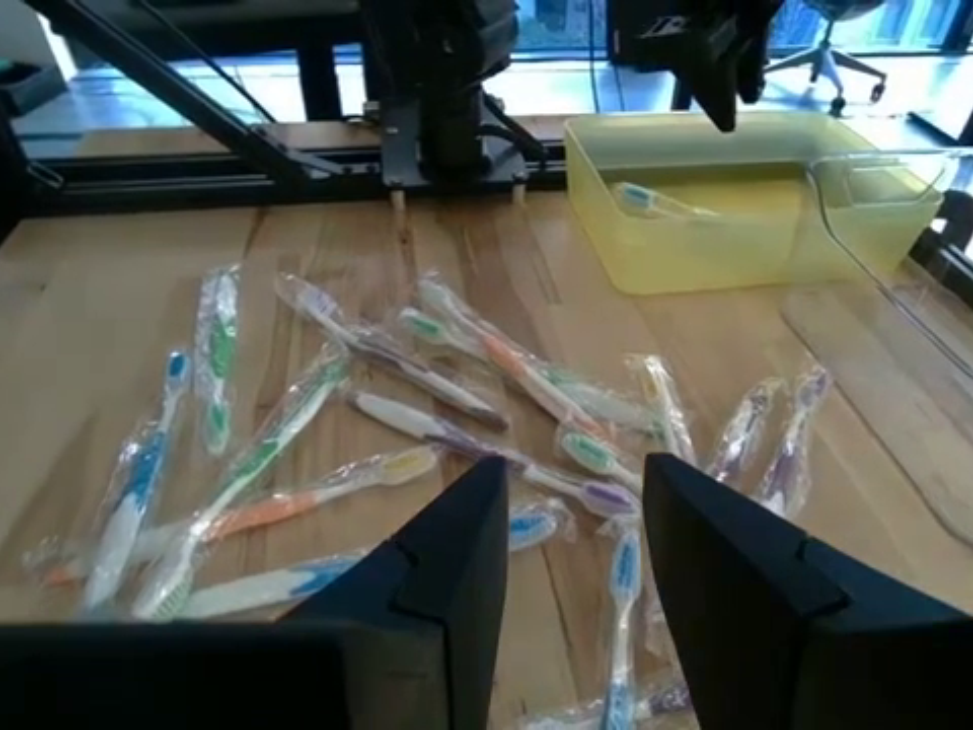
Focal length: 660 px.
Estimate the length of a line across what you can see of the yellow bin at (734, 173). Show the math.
True size ≈ 27.1 cm
Opposite edges: (573, 206), (938, 195)
Apparent size = sqrt((938 - 573)^2 + (206 - 195)^2) = 365 px
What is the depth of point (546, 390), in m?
0.388
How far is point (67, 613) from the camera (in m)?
0.280
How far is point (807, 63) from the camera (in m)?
3.416
